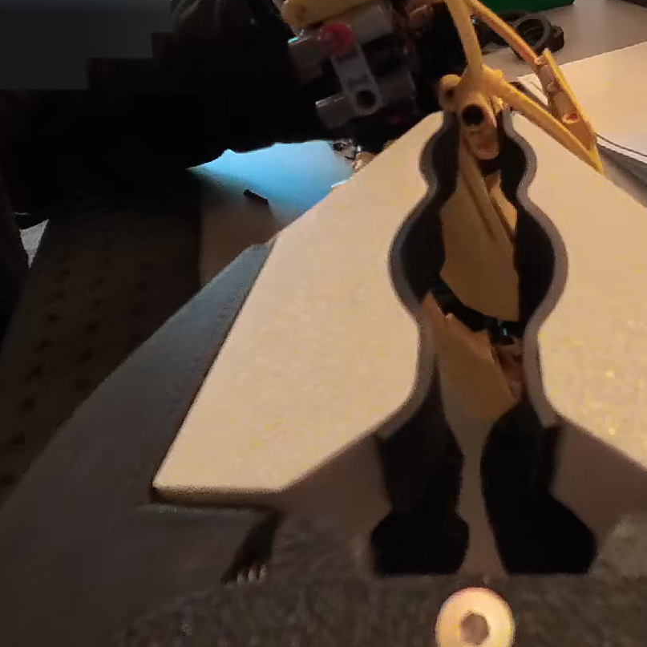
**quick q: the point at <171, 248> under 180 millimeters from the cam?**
no

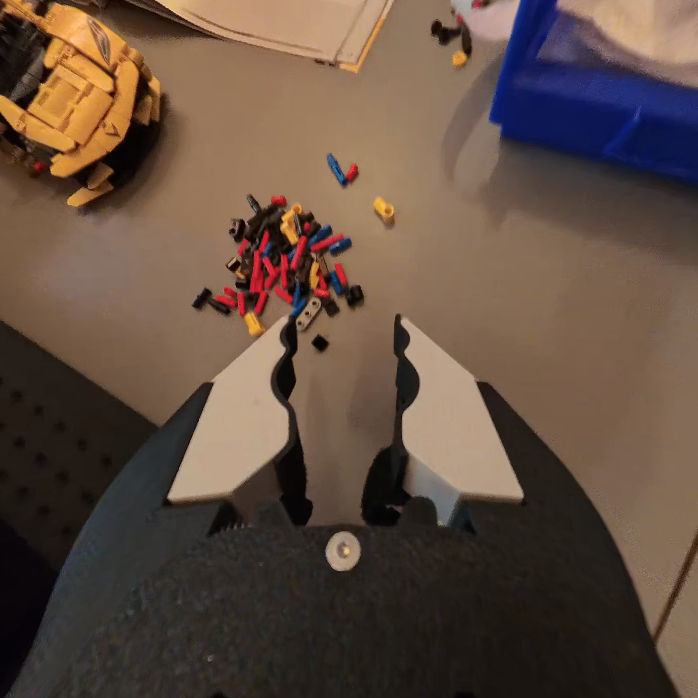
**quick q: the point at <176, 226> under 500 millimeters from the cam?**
yes

